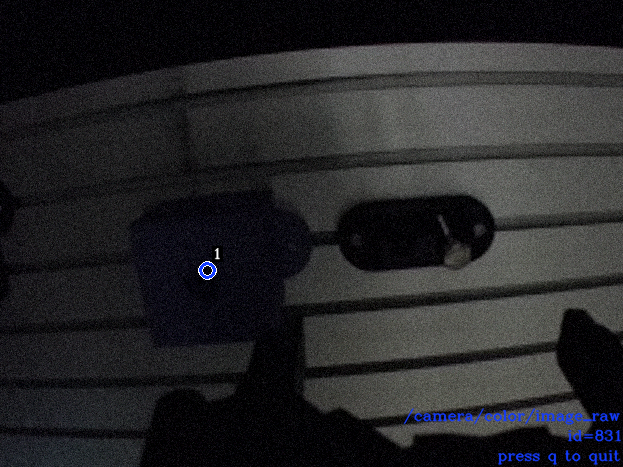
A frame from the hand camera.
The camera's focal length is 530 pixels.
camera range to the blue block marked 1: 11 inches
